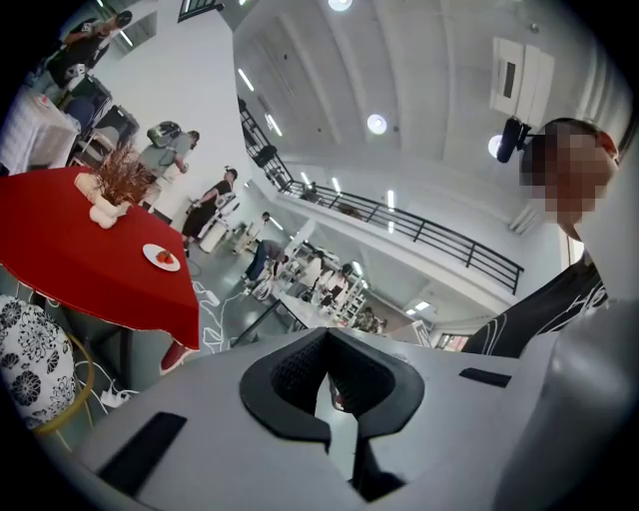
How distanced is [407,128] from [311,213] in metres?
3.763

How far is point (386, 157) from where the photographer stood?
4258 mm

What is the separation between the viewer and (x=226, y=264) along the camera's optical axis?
311.8 cm

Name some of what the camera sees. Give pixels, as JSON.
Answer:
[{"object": "plate", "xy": [151, 253]}]

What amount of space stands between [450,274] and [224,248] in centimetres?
576.4

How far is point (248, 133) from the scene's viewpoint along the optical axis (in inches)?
148.47

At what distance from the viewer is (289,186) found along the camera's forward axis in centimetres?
583.1

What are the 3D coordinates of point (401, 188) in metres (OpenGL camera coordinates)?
(2.693, 2.280, -4.611)

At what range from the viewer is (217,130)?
2.081m

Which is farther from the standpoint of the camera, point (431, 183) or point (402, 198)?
point (402, 198)

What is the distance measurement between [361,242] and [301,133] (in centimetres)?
497.9

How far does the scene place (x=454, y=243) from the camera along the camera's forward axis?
2.735 metres

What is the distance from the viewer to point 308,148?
542.1 centimetres

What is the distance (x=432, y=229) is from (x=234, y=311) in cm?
423.1

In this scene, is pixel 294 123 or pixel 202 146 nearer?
pixel 202 146

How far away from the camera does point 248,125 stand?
3.625m

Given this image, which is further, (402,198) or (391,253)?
(402,198)

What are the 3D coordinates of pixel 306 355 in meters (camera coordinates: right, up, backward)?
(-0.010, -0.060, -0.080)
